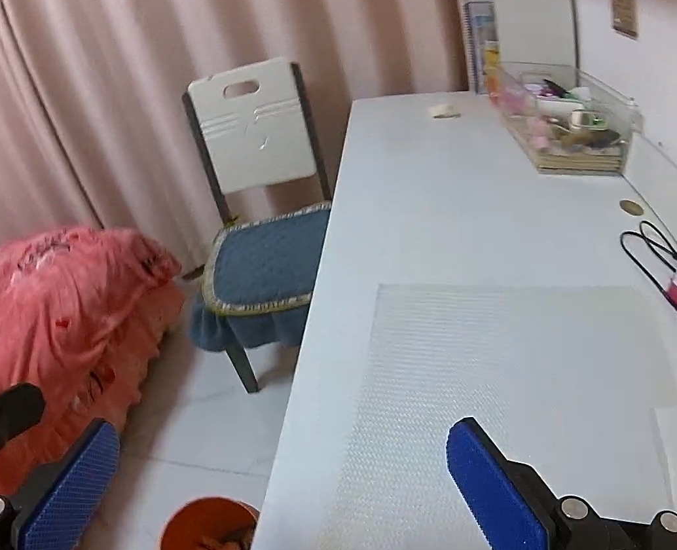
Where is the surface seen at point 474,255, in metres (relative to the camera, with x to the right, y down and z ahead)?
(0.180, -0.028, 0.514)

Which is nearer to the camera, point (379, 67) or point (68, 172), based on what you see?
point (379, 67)

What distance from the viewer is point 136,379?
1.20 meters

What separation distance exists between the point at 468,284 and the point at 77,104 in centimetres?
154.9

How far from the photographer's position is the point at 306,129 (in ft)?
3.77

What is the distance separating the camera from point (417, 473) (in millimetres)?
305

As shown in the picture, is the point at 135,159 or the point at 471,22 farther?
the point at 135,159

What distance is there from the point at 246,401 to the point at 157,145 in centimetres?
102.3

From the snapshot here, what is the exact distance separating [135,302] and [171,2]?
3.419 ft

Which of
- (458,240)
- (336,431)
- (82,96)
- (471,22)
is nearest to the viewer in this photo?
(336,431)

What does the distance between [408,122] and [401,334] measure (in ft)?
2.24

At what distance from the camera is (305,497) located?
0.990 ft

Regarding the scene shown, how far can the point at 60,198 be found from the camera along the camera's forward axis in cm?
151.6

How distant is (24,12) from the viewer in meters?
0.94

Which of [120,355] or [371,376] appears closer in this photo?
[371,376]

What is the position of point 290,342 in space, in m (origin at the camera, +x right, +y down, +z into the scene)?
(-0.128, 0.182, 1.072)

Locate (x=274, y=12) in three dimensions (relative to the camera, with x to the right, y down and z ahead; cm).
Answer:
(-16.8, -83.9, 107.8)

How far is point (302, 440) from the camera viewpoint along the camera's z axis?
0.35 m

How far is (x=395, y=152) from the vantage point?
0.80 meters

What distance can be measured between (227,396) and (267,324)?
0.40 metres

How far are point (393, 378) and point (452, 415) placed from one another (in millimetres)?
72

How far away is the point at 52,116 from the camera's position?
46.86 inches

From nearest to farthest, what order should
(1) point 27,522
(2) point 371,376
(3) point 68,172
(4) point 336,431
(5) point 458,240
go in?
(1) point 27,522
(4) point 336,431
(2) point 371,376
(5) point 458,240
(3) point 68,172
